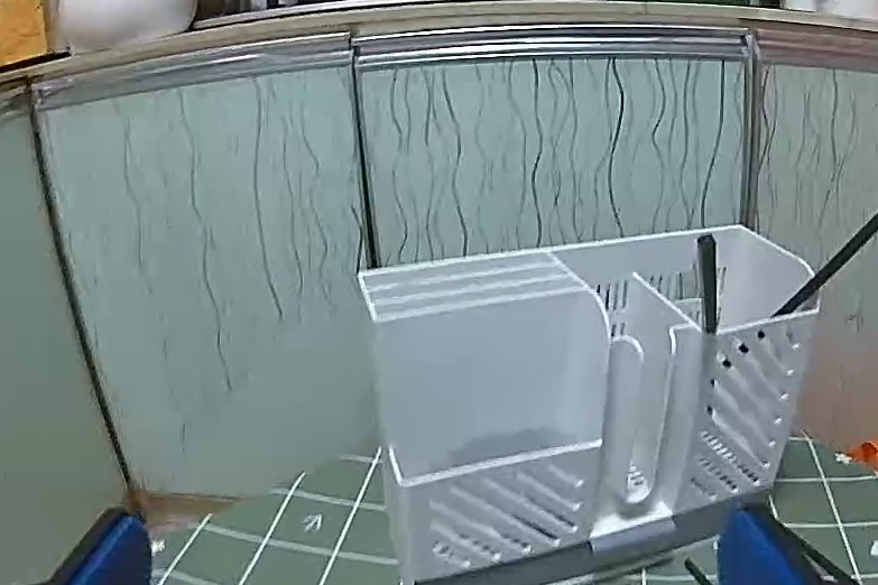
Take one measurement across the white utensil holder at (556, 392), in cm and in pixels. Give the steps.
Physical size ≈ 17.6 cm
Opposite edges: (580, 245), (621, 552)
Apparent size = √((621 − 580)² + (552 − 245)²) = 310 px
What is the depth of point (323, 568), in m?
0.414
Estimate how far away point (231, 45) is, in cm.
73.7
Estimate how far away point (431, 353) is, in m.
0.324
